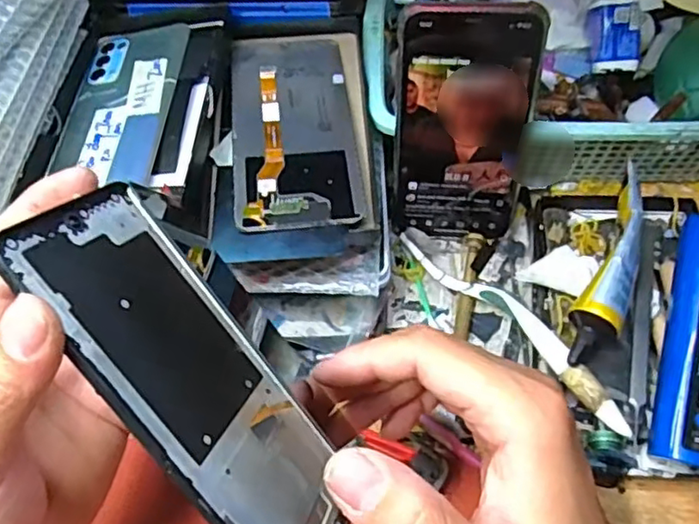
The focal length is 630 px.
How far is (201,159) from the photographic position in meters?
0.357

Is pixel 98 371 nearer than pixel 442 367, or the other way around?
pixel 98 371

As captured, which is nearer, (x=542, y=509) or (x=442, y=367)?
(x=542, y=509)

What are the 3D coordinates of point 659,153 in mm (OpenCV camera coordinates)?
(194, -68, 400)

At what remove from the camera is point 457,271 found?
41.0cm

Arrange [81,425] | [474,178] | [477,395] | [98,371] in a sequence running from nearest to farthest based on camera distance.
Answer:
[98,371], [477,395], [81,425], [474,178]

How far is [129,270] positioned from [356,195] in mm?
152

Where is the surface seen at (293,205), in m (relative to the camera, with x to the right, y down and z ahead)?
(-0.031, -0.031, 0.348)

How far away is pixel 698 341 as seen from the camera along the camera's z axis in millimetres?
323

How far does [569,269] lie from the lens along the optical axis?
377mm

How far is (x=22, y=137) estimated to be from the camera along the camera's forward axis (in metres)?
0.341

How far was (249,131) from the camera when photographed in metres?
0.379

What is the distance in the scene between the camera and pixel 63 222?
21.6cm

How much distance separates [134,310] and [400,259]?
21.9 cm

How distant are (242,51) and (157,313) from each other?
0.803 feet

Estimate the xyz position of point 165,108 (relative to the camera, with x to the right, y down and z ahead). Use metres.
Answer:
(-0.110, -0.091, 0.375)

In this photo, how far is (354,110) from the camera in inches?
15.41

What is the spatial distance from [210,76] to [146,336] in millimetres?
218

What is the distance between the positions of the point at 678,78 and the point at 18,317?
1.335 ft

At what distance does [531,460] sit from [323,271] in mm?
180

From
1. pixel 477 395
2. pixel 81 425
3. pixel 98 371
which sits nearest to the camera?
pixel 98 371

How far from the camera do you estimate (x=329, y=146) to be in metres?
0.375

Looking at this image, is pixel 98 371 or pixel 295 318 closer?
pixel 98 371
